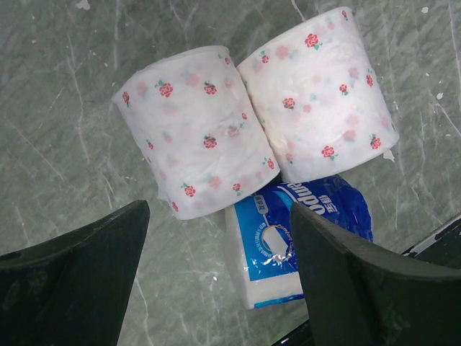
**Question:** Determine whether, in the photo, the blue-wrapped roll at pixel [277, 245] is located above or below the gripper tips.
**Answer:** below

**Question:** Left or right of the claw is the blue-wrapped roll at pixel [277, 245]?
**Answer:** right

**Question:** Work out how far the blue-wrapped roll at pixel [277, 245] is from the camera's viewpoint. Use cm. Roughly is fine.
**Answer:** 22

